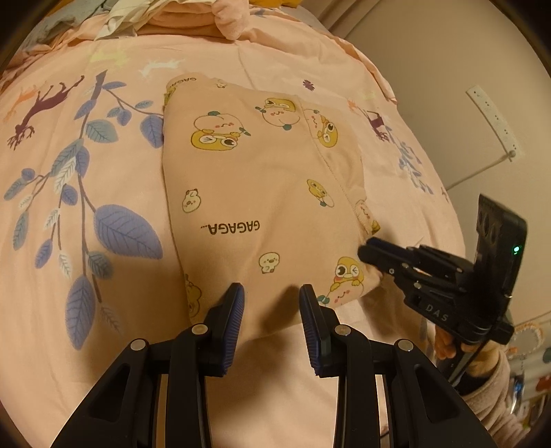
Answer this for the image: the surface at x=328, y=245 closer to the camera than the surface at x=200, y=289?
no

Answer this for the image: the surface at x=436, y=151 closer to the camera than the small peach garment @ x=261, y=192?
no

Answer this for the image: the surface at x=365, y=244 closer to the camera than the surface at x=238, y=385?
no

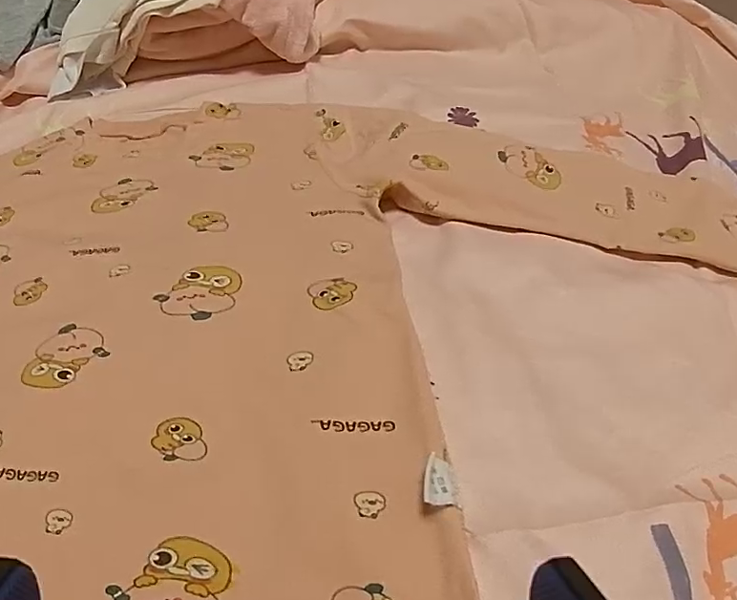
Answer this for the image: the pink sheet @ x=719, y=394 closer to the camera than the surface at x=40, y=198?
yes

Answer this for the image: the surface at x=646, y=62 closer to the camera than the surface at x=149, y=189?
no

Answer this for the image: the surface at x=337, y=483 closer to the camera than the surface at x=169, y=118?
yes

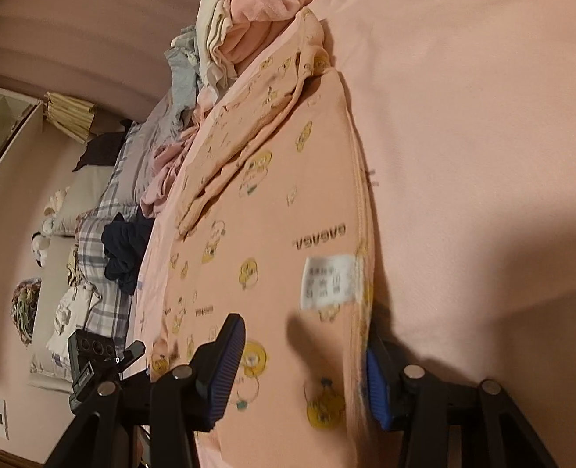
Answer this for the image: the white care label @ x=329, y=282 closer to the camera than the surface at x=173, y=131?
yes

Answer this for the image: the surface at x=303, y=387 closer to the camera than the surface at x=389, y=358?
no

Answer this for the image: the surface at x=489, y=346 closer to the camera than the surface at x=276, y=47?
yes

